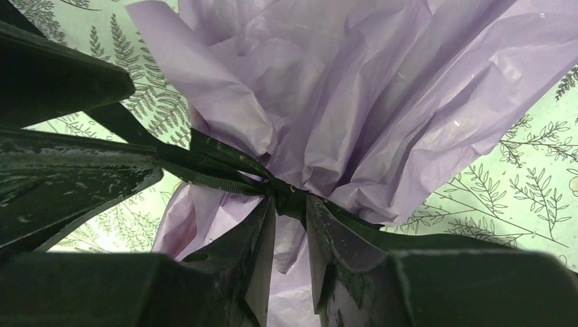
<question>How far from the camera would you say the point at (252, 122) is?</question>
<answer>139 mm</answer>
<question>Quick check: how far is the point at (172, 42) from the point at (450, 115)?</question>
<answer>122 mm</answer>
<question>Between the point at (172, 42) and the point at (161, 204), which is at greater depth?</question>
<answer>the point at (161, 204)</answer>
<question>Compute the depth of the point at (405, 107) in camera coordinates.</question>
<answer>136 mm</answer>
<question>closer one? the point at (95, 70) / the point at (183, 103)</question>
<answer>the point at (95, 70)</answer>
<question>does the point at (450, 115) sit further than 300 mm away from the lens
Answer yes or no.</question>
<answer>no</answer>
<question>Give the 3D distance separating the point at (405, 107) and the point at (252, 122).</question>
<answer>71 mm</answer>
